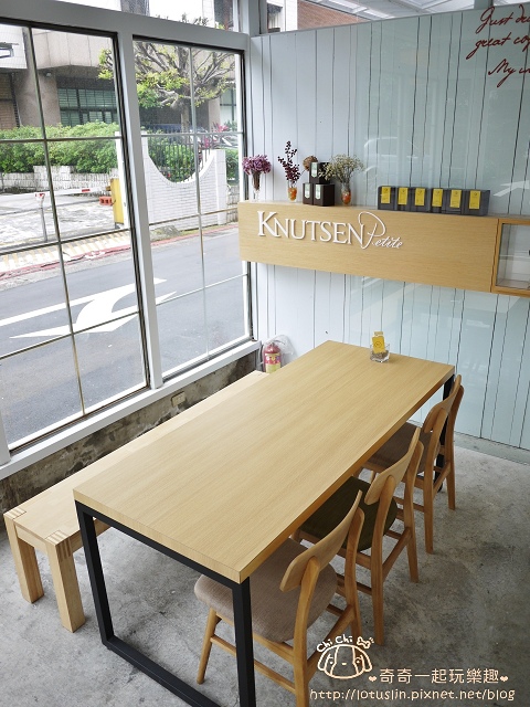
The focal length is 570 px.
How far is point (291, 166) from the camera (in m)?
3.562
